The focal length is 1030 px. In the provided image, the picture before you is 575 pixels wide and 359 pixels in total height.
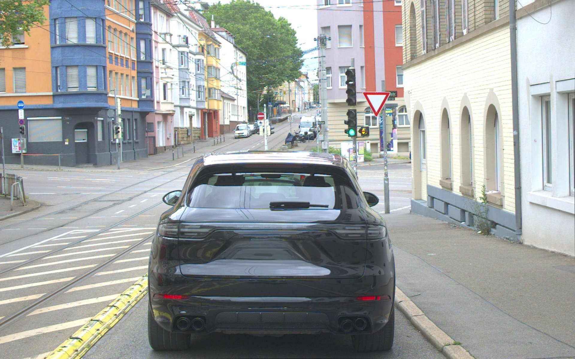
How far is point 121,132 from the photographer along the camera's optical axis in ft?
260

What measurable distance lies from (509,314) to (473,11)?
43.0 feet

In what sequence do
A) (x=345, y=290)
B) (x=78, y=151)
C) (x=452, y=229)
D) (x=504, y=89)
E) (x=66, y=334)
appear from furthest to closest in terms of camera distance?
(x=78, y=151), (x=452, y=229), (x=504, y=89), (x=66, y=334), (x=345, y=290)

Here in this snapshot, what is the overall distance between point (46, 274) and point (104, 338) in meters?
6.35

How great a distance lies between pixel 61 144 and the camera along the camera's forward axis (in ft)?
238

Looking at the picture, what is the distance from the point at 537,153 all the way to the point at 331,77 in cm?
5344

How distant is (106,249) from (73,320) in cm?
929

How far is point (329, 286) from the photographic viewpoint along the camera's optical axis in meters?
7.41

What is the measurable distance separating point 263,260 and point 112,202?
31.4m

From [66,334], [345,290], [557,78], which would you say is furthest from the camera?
[557,78]

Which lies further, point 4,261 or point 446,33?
point 446,33

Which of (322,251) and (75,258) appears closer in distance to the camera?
(322,251)

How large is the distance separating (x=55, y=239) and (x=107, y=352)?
14.6 meters

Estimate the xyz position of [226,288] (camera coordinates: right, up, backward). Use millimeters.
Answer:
(-427, -806, -7412)

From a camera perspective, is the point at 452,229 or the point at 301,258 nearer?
the point at 301,258

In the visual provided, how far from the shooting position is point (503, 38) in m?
19.1

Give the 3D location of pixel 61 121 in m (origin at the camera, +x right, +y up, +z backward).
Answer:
(-15.80, 3.80, -72.40)

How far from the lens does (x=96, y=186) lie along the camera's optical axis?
50073 millimetres

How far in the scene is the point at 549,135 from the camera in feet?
54.4

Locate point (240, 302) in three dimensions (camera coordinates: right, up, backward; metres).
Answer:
(-0.32, -0.91, -7.43)

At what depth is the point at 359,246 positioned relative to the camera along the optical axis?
7.43 meters

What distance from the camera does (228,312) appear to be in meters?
7.38

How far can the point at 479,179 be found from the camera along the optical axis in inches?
896
